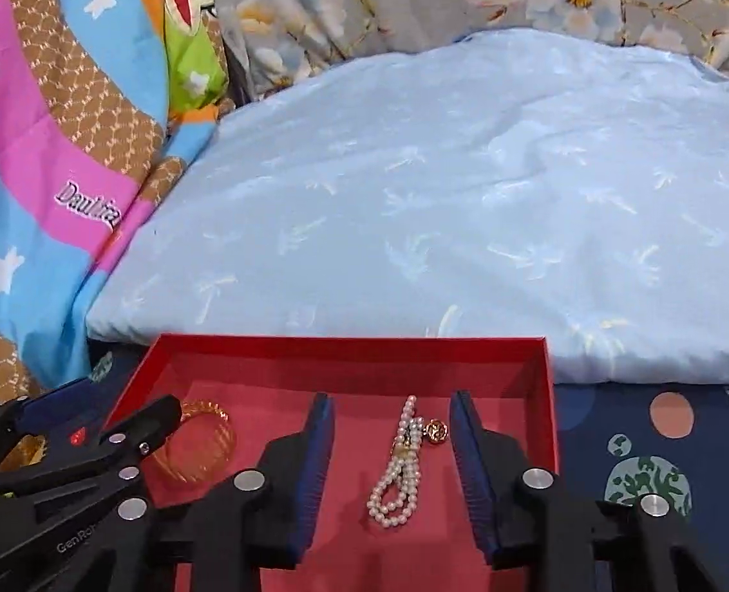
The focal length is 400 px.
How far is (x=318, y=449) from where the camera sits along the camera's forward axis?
0.318 ft

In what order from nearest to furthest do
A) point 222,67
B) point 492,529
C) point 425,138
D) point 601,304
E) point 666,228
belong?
point 492,529 → point 601,304 → point 666,228 → point 425,138 → point 222,67

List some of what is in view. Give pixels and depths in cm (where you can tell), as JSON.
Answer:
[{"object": "doubled white pearl strand", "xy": [397, 475]}, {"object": "box", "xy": [350, 345], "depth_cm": 20.7}]

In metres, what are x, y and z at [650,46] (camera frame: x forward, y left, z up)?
(0.588, -0.624, 0.571)

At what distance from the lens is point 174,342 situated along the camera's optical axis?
0.809ft

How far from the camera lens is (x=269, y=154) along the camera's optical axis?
1.629 ft

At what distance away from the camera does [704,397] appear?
0.167 m

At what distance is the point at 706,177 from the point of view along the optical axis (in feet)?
0.926

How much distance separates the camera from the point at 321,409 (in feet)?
0.355

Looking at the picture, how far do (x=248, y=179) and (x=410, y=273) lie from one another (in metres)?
0.271

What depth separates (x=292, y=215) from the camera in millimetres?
351

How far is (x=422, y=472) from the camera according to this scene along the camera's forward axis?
0.188 m

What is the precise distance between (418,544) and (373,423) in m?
0.074

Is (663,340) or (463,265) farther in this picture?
(463,265)

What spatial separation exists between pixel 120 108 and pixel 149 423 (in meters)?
0.539

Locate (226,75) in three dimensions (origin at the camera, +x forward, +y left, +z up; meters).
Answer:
(0.736, 0.306, 0.478)

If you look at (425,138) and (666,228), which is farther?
(425,138)

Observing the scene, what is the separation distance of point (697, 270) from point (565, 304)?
111mm
